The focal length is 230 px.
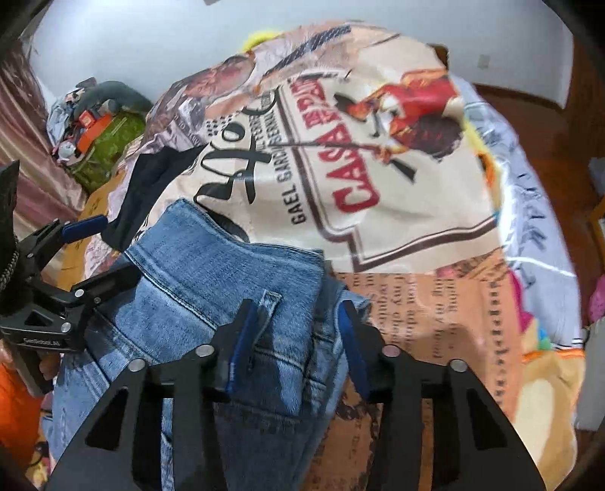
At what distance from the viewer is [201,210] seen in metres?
0.19

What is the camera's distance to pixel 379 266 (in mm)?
175

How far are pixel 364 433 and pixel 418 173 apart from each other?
0.727 ft

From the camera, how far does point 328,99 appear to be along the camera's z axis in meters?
0.23

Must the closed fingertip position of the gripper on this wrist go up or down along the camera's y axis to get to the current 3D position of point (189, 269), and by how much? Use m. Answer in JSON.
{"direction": "up", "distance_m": 0.024}

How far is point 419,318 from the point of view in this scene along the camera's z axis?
0.15m

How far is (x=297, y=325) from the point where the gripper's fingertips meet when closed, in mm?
10

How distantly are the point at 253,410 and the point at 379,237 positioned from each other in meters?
0.15

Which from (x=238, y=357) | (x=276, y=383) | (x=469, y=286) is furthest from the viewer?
(x=469, y=286)

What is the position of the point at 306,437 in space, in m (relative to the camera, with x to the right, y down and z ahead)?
(0.006, 0.094, 0.090)

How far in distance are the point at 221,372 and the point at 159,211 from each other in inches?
8.33

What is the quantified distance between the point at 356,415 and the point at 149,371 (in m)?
0.12

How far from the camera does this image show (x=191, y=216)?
180mm

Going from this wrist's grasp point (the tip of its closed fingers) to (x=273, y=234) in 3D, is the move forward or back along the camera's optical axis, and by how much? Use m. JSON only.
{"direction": "forward", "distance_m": 0.076}

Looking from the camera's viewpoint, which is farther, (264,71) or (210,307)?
(264,71)

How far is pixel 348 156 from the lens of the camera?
0.19m

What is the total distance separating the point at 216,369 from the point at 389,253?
0.495 feet

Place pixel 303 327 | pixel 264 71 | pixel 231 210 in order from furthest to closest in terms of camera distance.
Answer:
pixel 264 71 > pixel 231 210 > pixel 303 327

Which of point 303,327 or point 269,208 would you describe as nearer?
point 303,327

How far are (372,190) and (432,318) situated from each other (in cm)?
11.1

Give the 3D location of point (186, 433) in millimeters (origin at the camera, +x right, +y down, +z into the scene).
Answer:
(-28, 47, 41)

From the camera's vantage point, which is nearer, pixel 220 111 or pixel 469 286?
pixel 469 286

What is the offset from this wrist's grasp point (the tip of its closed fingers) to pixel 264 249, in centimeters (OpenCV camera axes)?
(-2.2, -3.7, 2.8)

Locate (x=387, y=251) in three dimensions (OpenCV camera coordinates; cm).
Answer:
(7.3, 0.1, 17.6)

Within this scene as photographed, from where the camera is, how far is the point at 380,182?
0.604 feet

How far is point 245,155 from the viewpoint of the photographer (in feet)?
0.70

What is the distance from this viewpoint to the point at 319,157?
0.19 meters
